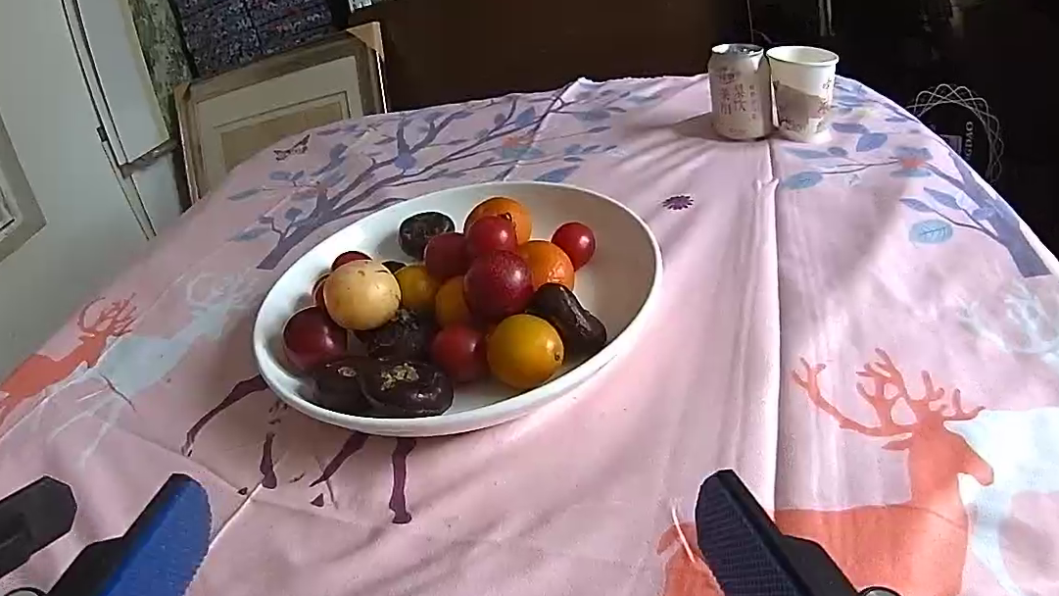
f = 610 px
**Question:** If a hook dragged the pale yellow round fruit located at 361,295 horizontally until it reached the nearer side edge of the picture, would it move left or right?
[a] left
[b] right
**Answer:** a

**Question:** When the paper cup and the pale yellow round fruit located at 361,295 are slid together sideways, which edge of the paper cup makes contact, right or left?
[a] left
[b] right
**Answer:** a

**Question:** Suppose the image were accidentally flipped top-to-bottom. On which side of centre would the paper cup then be, right or left?
[a] left
[b] right
**Answer:** b

